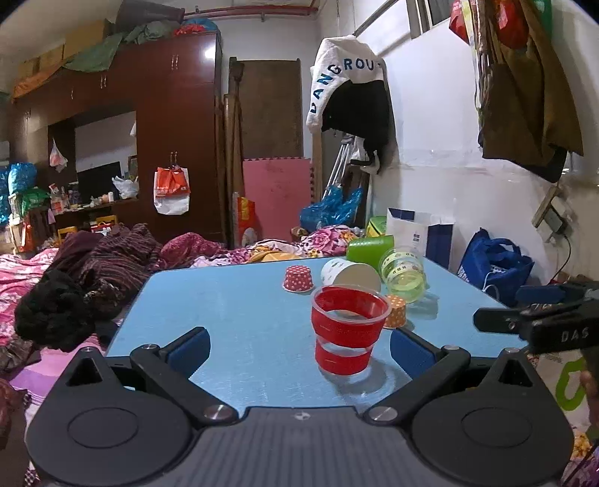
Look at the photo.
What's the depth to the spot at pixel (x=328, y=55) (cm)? 112.4 centimetres, roughly.
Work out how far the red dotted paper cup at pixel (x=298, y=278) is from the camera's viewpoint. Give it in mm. I'd say 436 millimetres.
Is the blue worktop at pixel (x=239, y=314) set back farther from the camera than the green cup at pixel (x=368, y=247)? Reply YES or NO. NO.
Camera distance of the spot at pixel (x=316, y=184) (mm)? Roughly 2747 millimetres from the viewpoint.
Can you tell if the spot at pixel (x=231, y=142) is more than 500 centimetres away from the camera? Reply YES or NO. NO.
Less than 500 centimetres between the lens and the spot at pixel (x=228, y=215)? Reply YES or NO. YES.
